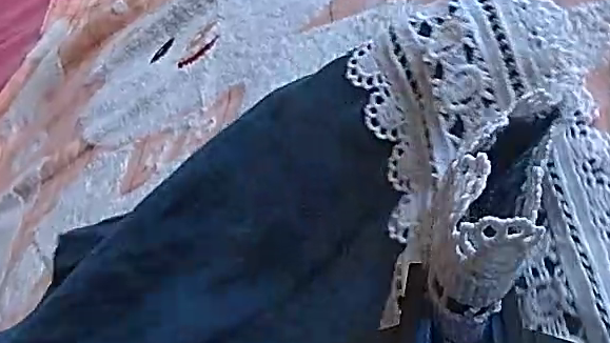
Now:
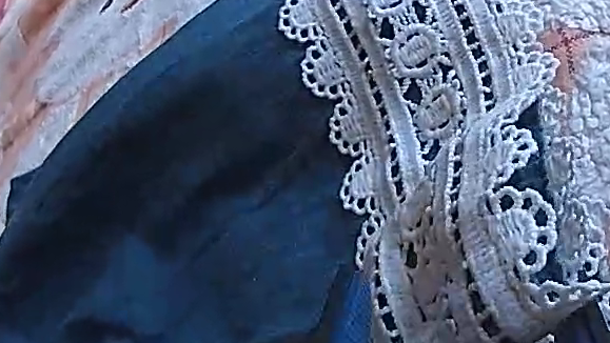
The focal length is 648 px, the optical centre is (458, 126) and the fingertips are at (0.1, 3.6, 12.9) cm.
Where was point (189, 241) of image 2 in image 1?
[249, 307]
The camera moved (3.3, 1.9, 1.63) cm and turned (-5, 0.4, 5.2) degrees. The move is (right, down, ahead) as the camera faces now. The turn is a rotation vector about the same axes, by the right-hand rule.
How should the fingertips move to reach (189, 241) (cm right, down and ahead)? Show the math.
Match in image 1: (249, 307)
Lens distortion: too large to triangulate
Depth by eye ≈ 21.7 cm
Right of the camera ≈ -9.7 cm
Down from the camera ≈ 4.1 cm
From the fingertips = (right, down, depth) − fingertips = (-9.7, 4.1, 21.7) − (0.1, 3.6, 12.9) = (-9.8, 0.5, 8.8) cm
If I closed now, would that point be between the fingertips? no
